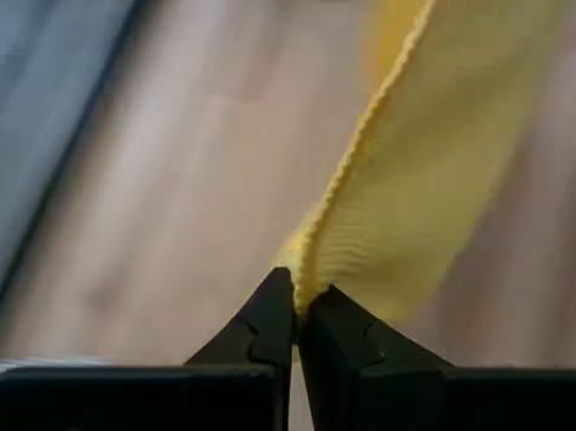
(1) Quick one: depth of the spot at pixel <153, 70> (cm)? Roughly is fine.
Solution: Roughly 36 centimetres from the viewpoint.
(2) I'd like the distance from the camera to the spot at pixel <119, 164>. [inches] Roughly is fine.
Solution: The camera is 13 inches from the spot at pixel <119, 164>.
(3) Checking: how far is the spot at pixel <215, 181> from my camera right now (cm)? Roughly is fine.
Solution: About 32 centimetres from the camera.
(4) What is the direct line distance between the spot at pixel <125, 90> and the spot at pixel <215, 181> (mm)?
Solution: Somewhere around 133 millimetres.
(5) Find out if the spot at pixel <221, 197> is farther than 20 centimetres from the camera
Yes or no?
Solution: yes
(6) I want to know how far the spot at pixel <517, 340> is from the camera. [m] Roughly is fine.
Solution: Estimated at 0.27 metres.
